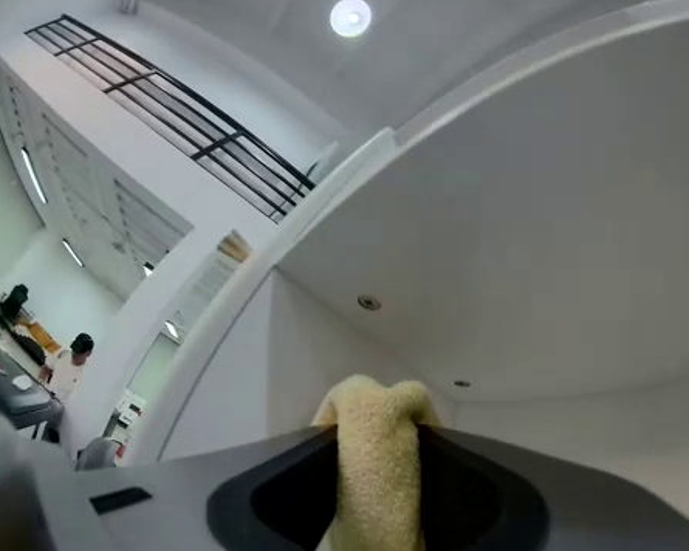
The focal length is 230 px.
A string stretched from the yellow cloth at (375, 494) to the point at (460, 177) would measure 11.5 cm.
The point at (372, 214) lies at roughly 9.6 cm from the camera.
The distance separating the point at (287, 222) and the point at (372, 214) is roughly 9.1 cm.
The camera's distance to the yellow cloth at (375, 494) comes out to 6.0 cm.
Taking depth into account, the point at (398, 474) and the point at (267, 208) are 273.1 cm apart.
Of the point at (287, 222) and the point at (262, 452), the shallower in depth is the point at (262, 452).
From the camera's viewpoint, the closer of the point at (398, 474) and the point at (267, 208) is the point at (398, 474).
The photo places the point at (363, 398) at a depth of 7.9 cm.
